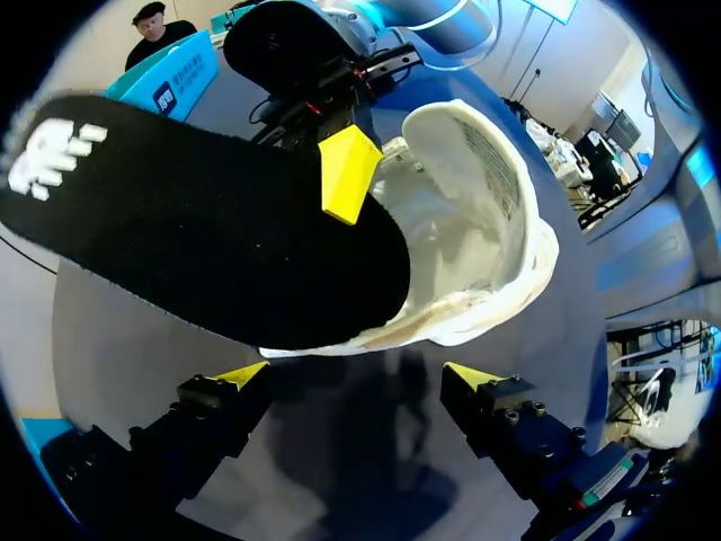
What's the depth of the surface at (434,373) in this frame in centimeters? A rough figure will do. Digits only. 19
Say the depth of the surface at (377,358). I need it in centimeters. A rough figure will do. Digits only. 19
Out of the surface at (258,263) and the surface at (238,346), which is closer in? surface at (258,263)
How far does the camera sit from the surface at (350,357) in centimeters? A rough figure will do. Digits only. 19
